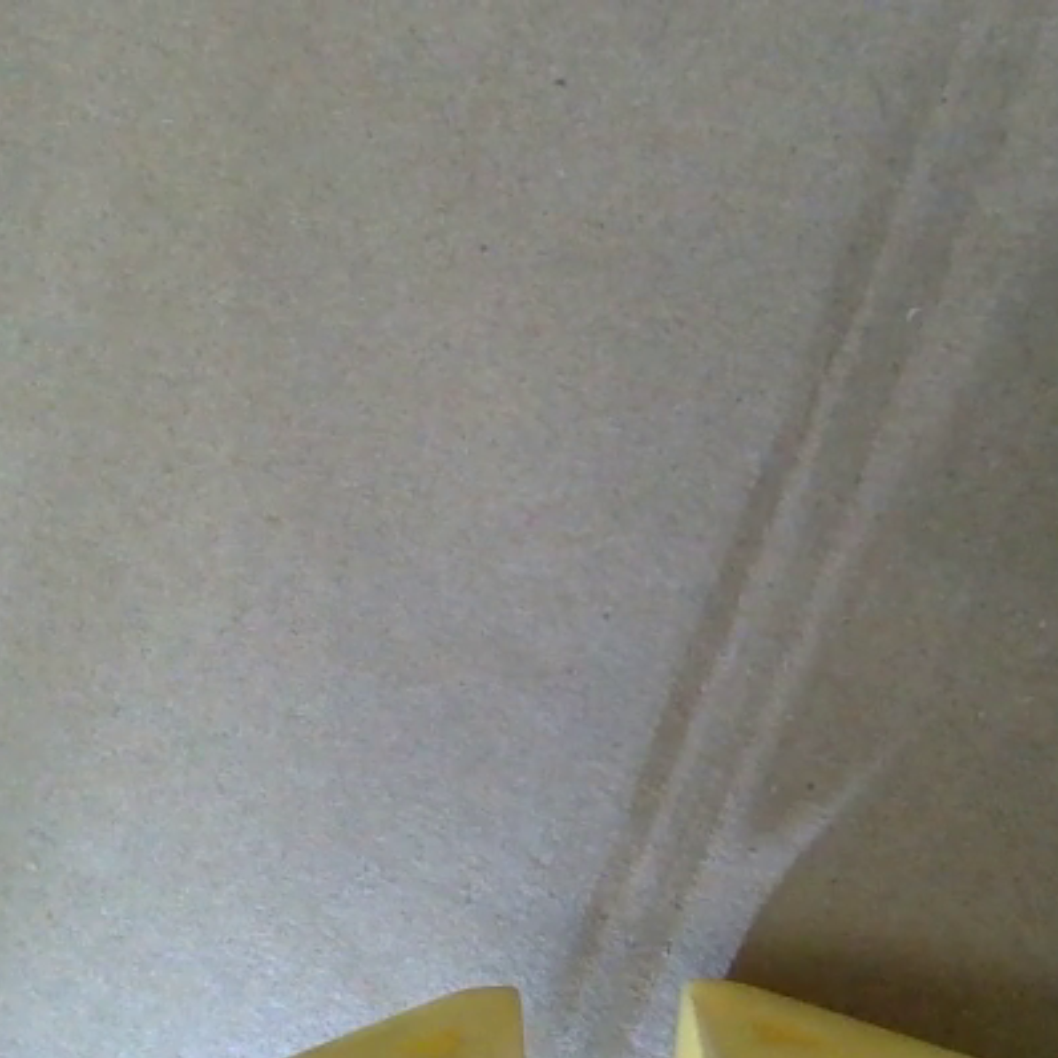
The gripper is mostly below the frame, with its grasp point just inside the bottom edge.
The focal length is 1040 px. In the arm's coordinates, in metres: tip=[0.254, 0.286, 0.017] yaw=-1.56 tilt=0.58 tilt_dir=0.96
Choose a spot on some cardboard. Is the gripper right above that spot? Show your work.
Cardboard: pixel (402, 498)
Spot straight below the gripper: (628, 1012)
Error right in the picture ~ -0.023 m
Error up in the picture ~ 0.048 m
Picture right, in the arm's axes = (cos(yaw), sin(yaw)) = (cos(-1.56), sin(-1.56)) = (0.011, -1.000)
Picture up, in the arm's axes = (-sin(yaw), cos(yaw)) = (1.000, 0.011)
Move = error right * picture right + error up * picture up = -0.023 * (0.011, -1.000) + 0.048 * (1.000, 0.011) = (0.048, 0.024) m
New position = tip + move = (0.254, 0.286) + (0.048, 0.024) = (0.302, 0.310) m
Distance to move = sqrt(0.048**2 + 0.024**2) = 0.054 m
Lined up (within 0.02 m)? 0.054 >= 0.02, so no
